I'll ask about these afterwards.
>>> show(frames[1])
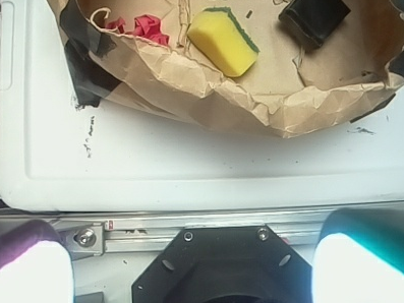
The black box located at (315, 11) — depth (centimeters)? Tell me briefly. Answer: Estimated at 26.7cm.
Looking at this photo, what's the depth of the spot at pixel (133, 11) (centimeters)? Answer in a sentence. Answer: The spot at pixel (133, 11) sits about 28.6cm away.
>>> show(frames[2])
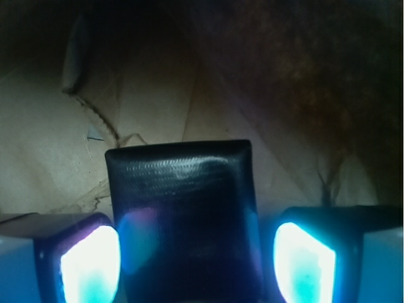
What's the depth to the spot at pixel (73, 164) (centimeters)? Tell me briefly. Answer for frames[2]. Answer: Looks like 9.1cm.
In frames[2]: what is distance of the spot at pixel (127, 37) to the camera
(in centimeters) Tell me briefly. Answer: Somewhere near 9.5cm.
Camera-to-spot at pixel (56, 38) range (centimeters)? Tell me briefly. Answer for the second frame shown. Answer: 9.2cm.
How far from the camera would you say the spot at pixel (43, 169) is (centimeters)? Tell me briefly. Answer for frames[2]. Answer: Around 8.9cm.
